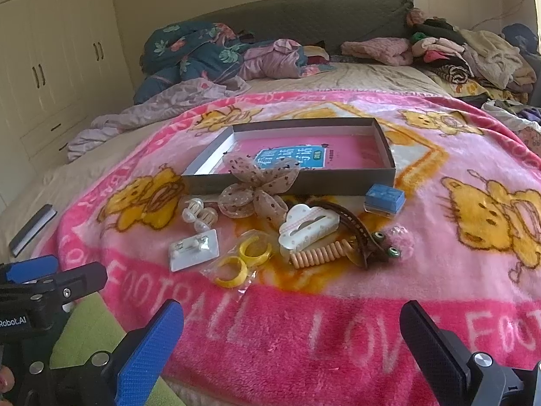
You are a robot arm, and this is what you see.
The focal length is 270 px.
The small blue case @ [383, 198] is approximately 47 mm in width.
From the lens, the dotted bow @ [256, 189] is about 327 mm away.
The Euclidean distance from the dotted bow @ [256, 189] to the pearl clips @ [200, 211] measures 76 mm.
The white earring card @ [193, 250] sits 298 mm from the camera.
